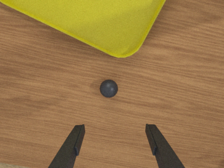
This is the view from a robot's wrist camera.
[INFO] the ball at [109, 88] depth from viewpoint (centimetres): 24.3
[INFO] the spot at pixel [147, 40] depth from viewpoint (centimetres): 24.4
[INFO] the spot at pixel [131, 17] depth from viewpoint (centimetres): 22.8
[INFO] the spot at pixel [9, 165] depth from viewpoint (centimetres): 177.4
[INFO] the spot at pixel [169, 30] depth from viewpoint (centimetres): 23.6
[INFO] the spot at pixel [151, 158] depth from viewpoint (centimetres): 36.0
